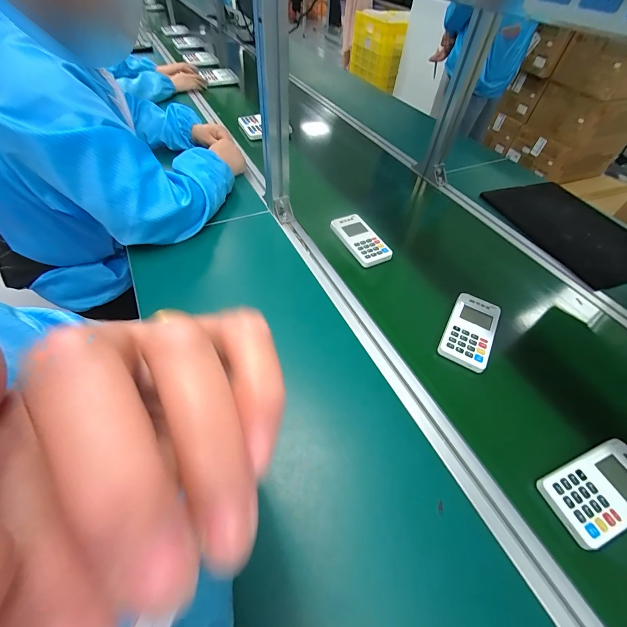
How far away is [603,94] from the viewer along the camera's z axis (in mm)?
1436

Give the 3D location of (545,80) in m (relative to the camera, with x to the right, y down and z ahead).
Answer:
(1.269, -1.274, 1.642)

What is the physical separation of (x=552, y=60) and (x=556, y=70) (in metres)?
0.068

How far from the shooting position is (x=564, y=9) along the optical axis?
275mm

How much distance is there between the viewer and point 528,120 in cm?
171.6

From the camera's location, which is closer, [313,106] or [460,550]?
[460,550]

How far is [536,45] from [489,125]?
36.6 cm

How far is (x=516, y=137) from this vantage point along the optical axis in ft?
5.906

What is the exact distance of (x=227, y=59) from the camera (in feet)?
7.205

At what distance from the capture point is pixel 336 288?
0.549 metres

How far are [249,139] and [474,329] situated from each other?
0.891 meters

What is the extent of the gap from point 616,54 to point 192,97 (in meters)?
1.873

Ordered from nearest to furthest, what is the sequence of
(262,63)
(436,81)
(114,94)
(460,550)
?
(460,550) → (262,63) → (114,94) → (436,81)

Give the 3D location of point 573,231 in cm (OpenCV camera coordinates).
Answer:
(68.2, -21.4, 79.0)

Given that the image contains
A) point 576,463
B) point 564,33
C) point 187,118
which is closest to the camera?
point 576,463

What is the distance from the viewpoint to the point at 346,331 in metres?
0.487

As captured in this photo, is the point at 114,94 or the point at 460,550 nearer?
the point at 460,550

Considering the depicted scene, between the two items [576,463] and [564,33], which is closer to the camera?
[576,463]

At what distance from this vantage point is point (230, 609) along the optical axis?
27.2cm

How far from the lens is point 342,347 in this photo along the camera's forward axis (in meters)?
0.472

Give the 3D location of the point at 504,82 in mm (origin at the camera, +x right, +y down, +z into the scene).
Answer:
(865, -1044, 1359)

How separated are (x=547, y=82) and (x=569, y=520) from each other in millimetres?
2215

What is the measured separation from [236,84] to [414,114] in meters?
0.764
